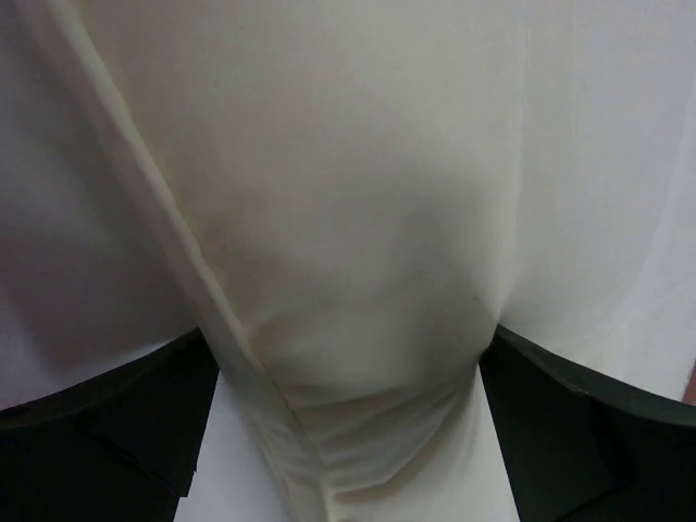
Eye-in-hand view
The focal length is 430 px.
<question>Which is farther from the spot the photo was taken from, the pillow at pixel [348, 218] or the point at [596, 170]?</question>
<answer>The point at [596, 170] is the more distant one.</answer>
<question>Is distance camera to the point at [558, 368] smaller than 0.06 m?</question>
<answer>No.</answer>
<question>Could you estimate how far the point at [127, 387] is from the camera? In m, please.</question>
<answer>It's about 0.09 m away.</answer>
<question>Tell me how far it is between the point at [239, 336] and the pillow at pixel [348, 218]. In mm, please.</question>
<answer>It comes to 48 mm.</answer>
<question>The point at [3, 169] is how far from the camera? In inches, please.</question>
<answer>It's about 4 in away.</answer>
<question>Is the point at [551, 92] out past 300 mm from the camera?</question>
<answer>No.</answer>
